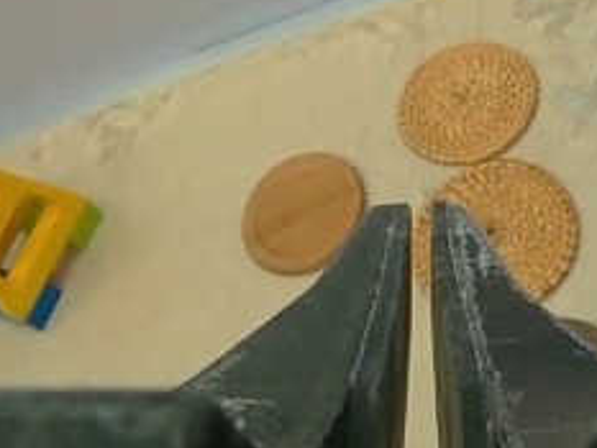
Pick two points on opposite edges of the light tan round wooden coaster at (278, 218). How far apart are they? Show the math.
True size ≈ 9.1 cm
Edge pixels: (254, 259), (350, 163)
Size in the image = sqrt((350 - 254)^2 + (259 - 163)^2) = 136 px
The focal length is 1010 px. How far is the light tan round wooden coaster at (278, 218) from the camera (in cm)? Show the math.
Distance = focal length * true size / size in the image = 1010 * 9.1 / 136 = 67.6 cm
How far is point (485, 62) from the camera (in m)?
0.706
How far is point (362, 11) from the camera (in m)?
0.780
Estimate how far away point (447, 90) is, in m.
0.702
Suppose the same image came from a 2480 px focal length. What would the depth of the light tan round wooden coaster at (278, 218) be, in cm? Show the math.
Distance = focal length * true size / size in the image = 2480 * 9.1 / 136 = 165.9 cm
